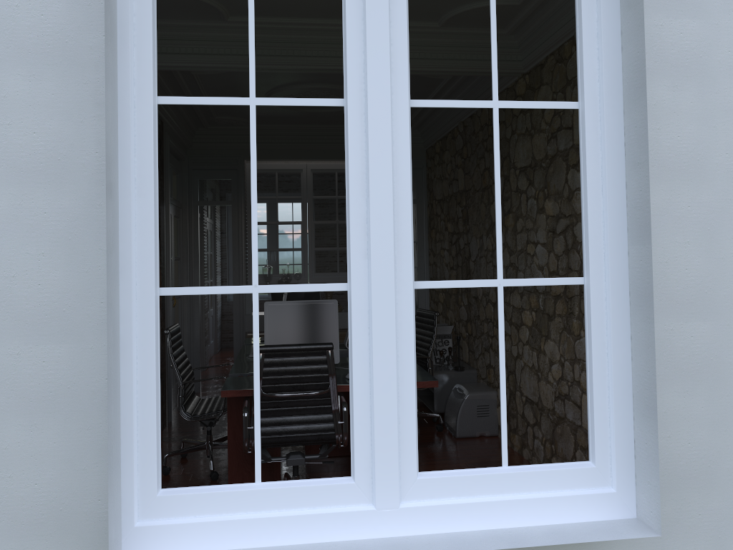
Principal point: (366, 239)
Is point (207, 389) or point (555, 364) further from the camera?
point (207, 389)

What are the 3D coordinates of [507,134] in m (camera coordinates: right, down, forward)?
(1.09, -0.81, 4.90)

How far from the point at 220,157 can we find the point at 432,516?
6.05 m

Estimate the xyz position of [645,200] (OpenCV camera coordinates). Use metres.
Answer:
(0.81, -0.11, 1.85)

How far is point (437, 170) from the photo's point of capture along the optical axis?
7.08 m

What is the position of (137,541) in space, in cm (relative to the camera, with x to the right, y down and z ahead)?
(-63, 82, 173)

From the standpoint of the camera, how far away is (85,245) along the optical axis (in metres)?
1.87

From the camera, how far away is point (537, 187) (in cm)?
434

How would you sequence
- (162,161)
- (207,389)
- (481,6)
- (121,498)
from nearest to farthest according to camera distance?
(121,498) → (481,6) → (162,161) → (207,389)

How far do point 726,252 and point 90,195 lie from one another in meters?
2.05

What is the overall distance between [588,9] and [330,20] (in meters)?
2.33

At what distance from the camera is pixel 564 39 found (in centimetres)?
385

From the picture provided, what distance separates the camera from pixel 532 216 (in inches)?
174

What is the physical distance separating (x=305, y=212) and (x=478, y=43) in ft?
12.7

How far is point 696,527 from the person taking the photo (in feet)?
6.86

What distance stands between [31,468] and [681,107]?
2328 millimetres

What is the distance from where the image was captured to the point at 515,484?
6.21ft

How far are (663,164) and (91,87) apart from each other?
1.84m

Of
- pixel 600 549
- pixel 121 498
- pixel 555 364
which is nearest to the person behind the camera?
pixel 121 498

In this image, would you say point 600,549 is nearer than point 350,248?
No

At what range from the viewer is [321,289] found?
186 centimetres

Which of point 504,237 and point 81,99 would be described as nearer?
point 81,99

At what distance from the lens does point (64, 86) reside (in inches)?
73.9
